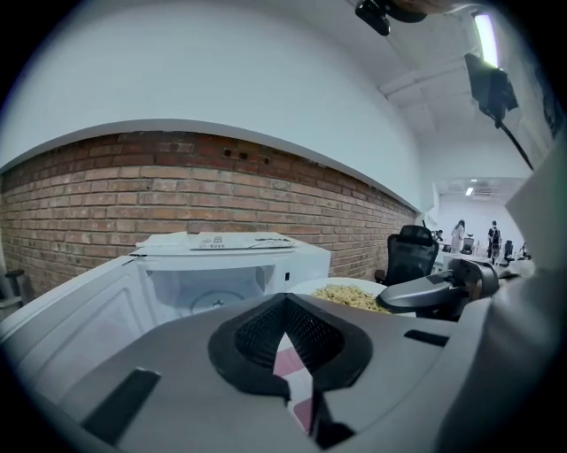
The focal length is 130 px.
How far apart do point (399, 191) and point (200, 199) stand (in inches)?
68.37

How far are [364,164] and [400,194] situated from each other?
788 mm

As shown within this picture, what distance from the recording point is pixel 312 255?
1.035 ft

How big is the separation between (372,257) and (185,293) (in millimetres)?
1493

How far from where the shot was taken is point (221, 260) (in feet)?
0.814

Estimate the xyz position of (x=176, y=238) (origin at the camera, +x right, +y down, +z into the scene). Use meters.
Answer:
(-0.280, 0.030, 0.297)

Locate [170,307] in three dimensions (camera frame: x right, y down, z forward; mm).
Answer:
(-330, 235, 286)

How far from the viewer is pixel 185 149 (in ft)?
1.525

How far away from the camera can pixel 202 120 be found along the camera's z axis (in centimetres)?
37.1

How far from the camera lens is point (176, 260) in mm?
208

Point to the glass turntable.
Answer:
(208, 304)

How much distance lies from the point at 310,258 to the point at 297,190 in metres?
0.506

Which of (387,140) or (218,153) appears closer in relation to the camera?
(218,153)

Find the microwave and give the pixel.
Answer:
[221,264]

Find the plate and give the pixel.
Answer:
(346, 297)

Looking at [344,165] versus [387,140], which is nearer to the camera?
[344,165]

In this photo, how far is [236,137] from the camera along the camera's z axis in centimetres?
50.9

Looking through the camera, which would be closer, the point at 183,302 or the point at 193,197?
the point at 183,302

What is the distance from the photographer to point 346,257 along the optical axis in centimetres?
98.9

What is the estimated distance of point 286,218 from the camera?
0.718 meters
